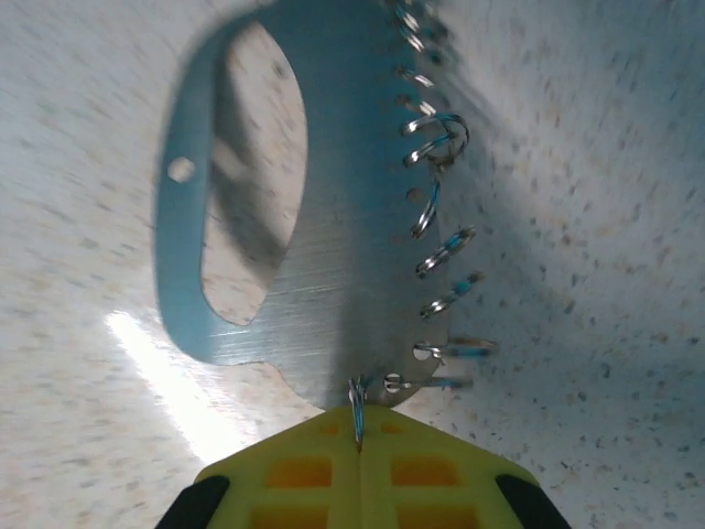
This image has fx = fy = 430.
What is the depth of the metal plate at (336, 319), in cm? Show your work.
Actual size ≈ 8.7 cm
Opposite edges: (156, 212), (405, 200)
Size in pixels = √((405 - 156)² + (212 - 200)²) = 249 px
Depth = focal length · actual size / size in pixels = 430 · 8.7 / 249 = 15.0 cm
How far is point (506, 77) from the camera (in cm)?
13.9
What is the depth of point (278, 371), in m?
0.14
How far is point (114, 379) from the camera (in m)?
0.15
